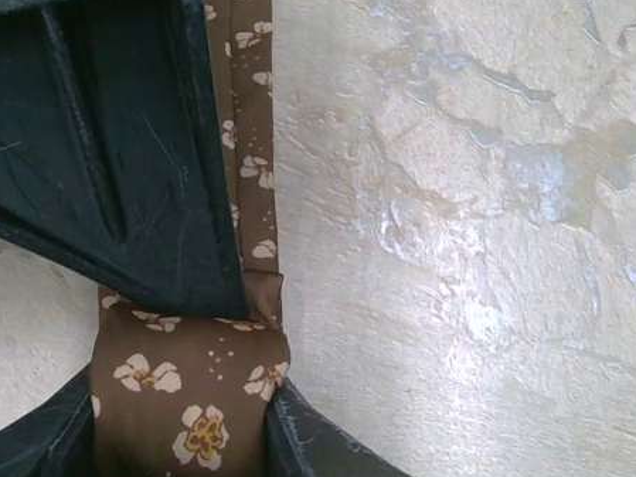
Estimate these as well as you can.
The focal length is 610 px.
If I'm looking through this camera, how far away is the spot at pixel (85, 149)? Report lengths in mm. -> 99 millimetres or so.
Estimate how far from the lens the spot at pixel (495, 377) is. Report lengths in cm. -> Roughly 16.4 centimetres.
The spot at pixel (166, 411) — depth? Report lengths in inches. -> 4.2 inches from the camera.
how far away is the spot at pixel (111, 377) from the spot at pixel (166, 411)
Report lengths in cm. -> Close to 1.2 centimetres.
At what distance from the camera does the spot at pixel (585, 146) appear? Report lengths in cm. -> It's 18.9 centimetres away.
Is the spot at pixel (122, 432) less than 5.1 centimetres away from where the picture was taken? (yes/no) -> no
